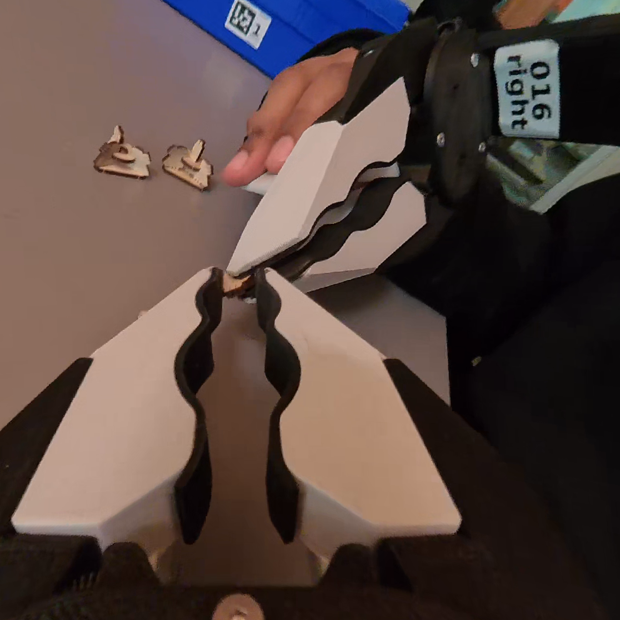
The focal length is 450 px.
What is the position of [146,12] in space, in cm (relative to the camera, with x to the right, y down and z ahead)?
(-15.7, -28.0, 40.8)

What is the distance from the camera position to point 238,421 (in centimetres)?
19.3

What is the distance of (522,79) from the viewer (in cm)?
21.1

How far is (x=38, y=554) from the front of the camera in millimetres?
55

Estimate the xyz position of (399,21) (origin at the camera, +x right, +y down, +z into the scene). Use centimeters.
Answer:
(10.6, -36.6, 60.0)

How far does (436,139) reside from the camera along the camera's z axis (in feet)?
0.658

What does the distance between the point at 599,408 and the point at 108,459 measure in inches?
11.29

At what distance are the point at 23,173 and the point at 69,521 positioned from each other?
0.207m

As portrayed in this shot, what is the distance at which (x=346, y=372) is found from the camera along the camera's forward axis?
3.70 inches

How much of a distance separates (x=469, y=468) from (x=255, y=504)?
0.120m

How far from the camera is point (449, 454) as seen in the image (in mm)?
79

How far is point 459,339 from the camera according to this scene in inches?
15.38

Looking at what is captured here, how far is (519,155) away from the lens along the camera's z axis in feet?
14.442

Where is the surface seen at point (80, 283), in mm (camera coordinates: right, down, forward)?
(-103, -12, 187)

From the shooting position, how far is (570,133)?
0.207 metres
